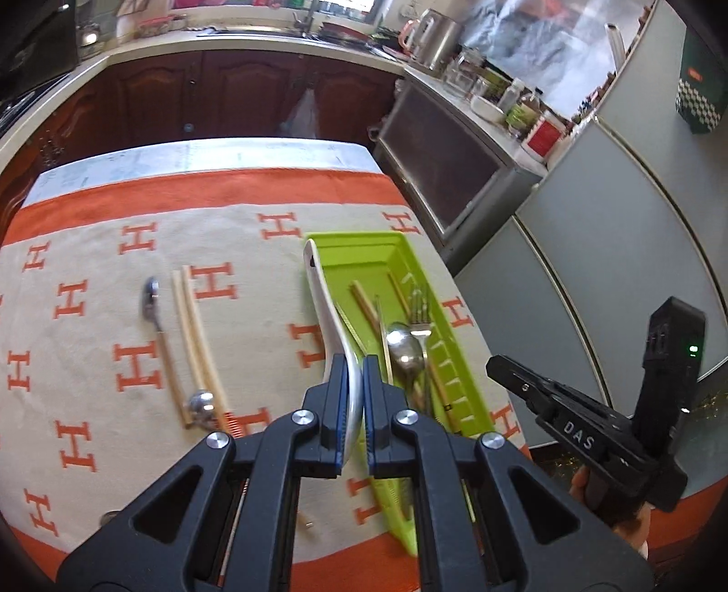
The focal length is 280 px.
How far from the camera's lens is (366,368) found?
0.365 feet

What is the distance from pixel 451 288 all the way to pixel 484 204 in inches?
16.83

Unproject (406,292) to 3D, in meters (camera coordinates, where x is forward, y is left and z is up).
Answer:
(0.310, -0.056, -0.007)

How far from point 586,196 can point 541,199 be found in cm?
11.9

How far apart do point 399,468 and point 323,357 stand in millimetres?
188

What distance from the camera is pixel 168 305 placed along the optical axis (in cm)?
22.2

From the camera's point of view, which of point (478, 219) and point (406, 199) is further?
point (406, 199)

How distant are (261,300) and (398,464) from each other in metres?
0.22

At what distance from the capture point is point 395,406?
8.7 centimetres

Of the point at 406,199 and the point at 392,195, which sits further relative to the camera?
the point at 406,199

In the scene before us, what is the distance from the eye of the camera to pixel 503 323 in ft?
2.13

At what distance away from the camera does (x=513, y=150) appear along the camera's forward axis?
23.07 inches

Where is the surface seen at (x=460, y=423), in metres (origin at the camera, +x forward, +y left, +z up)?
(0.242, -0.103, -0.137)

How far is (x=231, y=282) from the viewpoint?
0.26 m

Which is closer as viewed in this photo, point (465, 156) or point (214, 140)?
point (214, 140)

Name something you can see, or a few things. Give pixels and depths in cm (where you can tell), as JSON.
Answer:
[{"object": "wood-handled spoon", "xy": [153, 296], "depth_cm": 21.9}, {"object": "grey fridge", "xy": [614, 237]}, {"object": "white ceramic spoon", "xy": [328, 310]}, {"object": "green tray", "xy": [355, 239], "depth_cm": 29.2}]

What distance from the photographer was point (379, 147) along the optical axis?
3.534 feet

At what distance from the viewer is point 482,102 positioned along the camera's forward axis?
0.65 m
